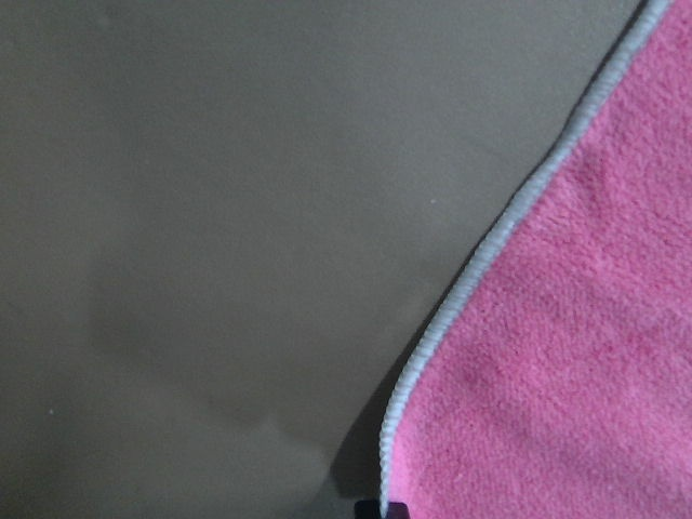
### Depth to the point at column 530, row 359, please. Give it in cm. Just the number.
15.8

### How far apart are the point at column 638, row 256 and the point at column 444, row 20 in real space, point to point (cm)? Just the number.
9.2

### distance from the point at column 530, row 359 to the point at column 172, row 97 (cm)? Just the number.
13.6

